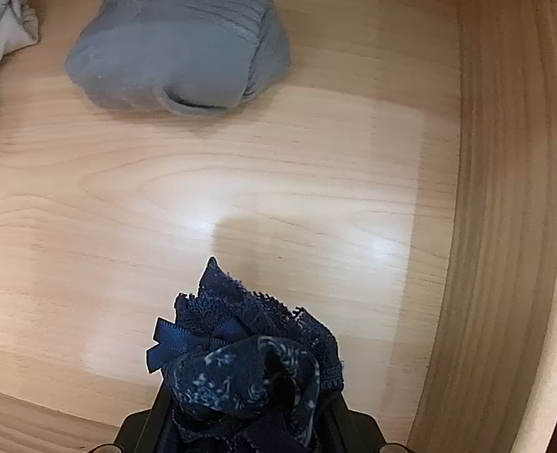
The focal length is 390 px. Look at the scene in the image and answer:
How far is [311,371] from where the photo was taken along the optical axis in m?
0.08

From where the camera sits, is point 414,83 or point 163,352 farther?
point 414,83

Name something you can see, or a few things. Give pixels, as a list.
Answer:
- wooden drawer (125,208)

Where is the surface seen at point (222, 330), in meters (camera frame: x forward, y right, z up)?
(0.090, -0.014, -0.025)

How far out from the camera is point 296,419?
74mm

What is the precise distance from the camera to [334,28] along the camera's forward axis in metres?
0.17

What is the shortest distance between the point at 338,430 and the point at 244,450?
0.02 m

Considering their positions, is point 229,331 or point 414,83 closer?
point 229,331

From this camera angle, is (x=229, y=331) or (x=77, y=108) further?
(x=77, y=108)

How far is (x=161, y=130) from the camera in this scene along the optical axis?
0.528ft

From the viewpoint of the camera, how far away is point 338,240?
0.16 metres

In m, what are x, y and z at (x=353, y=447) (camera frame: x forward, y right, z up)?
(0.071, 0.017, -0.046)

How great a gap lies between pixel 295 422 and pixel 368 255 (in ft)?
0.31

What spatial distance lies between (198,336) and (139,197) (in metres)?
0.09

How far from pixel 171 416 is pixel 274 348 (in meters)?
0.03

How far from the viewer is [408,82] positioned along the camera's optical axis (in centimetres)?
16.4

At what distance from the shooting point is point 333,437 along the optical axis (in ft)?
0.24

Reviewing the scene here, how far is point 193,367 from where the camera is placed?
74mm
